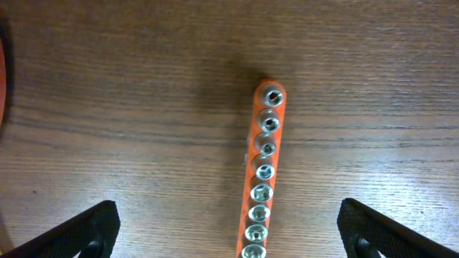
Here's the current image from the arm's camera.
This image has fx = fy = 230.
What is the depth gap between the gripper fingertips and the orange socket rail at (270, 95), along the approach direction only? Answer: About 3.7 centimeters.
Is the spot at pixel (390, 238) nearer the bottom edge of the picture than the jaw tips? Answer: Yes.
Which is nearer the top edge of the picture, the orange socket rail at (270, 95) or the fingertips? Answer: The orange socket rail at (270, 95).
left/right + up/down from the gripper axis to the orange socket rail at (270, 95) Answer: Right: 2.0 centimeters; up: 3.8 centimeters.
